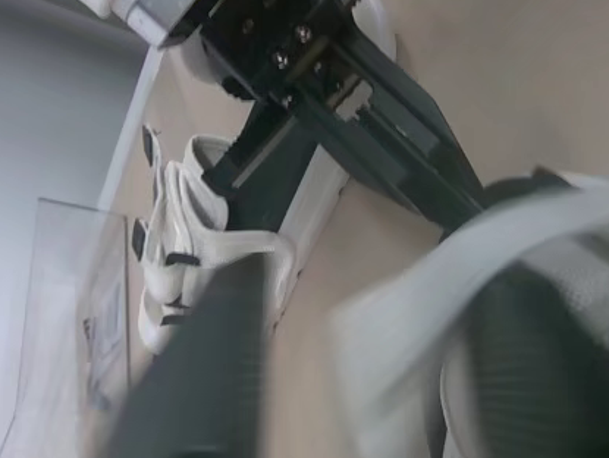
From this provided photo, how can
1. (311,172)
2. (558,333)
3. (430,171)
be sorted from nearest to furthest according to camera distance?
(558,333), (430,171), (311,172)

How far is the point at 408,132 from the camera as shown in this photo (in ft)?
0.56

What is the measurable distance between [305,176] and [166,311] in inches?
3.88

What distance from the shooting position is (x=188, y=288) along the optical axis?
279 mm

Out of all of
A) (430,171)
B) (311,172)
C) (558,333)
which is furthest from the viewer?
(311,172)

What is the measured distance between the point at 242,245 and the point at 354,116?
113mm

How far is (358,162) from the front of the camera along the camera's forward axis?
0.18 metres

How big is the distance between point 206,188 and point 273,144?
0.345 ft

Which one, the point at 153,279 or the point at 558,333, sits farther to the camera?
the point at 153,279

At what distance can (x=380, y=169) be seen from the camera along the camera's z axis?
17.3cm

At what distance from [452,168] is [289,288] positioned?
0.485ft

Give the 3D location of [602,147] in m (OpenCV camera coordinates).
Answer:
(0.090, -0.025, 0.172)

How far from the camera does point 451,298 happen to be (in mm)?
86

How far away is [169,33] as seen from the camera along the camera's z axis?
132 mm

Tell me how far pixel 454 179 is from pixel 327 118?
0.04 m

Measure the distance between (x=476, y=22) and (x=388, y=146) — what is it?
0.299ft

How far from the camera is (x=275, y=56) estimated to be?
0.562 ft

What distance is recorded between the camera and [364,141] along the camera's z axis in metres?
0.17

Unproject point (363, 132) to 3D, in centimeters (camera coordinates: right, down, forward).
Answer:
(1.8, -2.9, 17.5)

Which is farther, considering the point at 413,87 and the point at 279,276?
the point at 279,276

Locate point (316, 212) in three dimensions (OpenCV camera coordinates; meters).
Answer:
(0.006, -0.009, 0.279)

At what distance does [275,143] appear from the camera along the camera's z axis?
20.3cm
